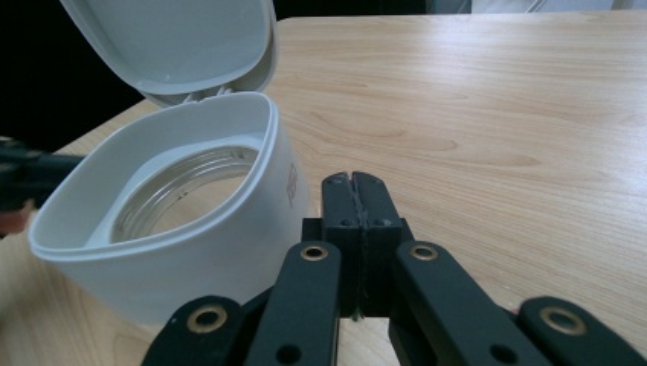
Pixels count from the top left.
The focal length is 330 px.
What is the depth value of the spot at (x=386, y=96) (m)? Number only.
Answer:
0.306
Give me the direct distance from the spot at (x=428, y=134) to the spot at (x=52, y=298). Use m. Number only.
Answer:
0.284
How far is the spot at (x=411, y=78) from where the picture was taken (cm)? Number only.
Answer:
32.0
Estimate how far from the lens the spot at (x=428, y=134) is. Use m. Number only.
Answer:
0.251
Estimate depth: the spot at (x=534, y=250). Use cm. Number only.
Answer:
16.2
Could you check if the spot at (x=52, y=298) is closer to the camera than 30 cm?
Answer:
Yes
